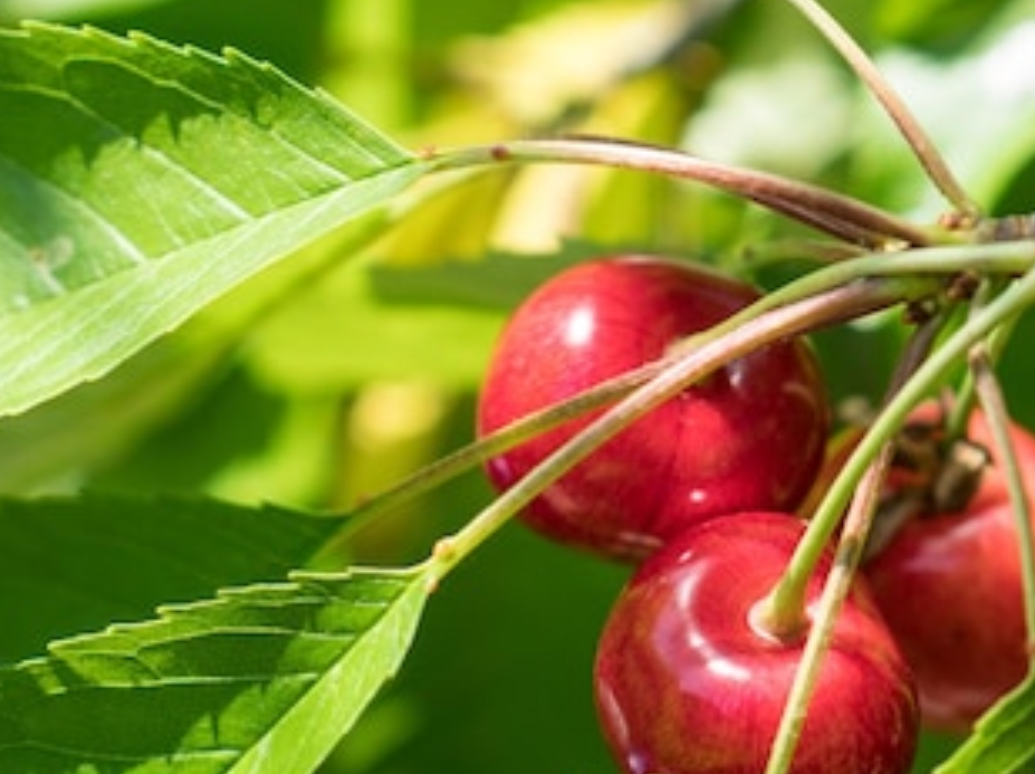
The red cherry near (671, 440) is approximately 0.9 inches in width.
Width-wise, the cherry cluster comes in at 1.7 inches.
